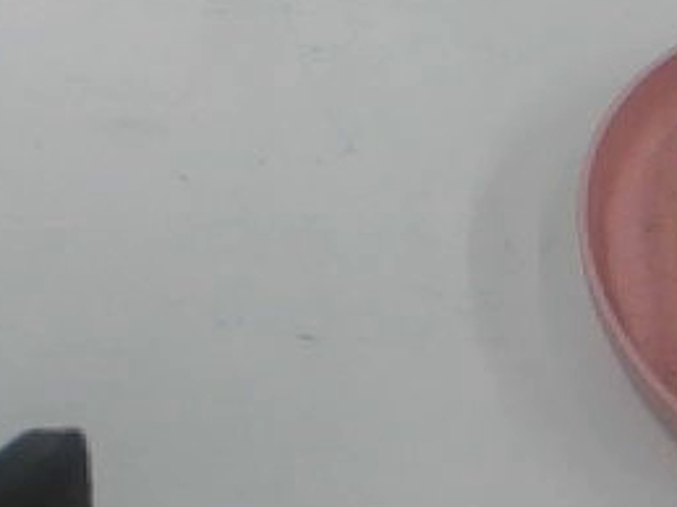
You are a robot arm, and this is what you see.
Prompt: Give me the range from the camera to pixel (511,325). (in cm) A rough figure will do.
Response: 42

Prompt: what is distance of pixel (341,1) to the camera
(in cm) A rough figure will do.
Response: 52

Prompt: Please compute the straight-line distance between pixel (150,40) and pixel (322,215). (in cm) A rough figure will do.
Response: 11

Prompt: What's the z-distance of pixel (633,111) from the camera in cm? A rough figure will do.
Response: 44

